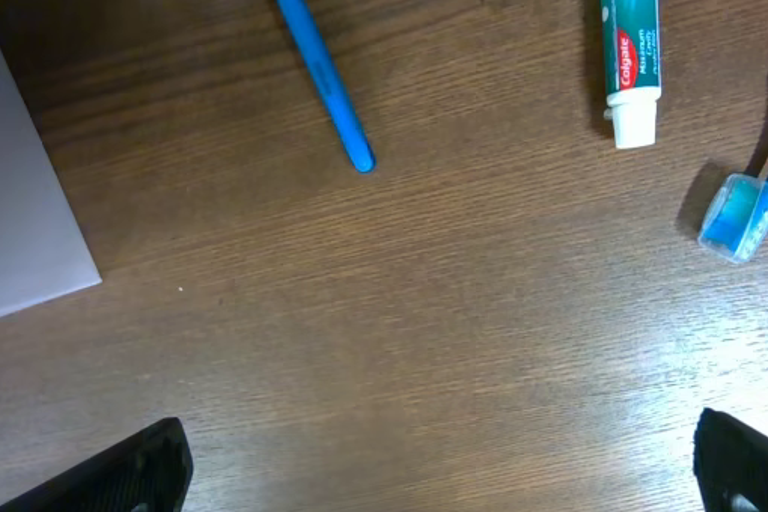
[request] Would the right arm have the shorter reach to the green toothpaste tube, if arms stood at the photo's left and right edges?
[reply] yes
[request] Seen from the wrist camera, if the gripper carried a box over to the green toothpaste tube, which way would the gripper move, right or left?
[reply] right
